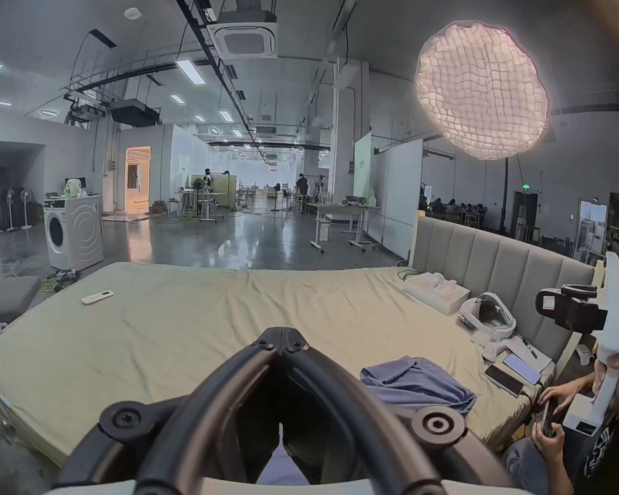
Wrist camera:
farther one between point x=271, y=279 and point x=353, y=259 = point x=353, y=259
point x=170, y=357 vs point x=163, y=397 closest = point x=163, y=397
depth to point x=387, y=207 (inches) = 151.3
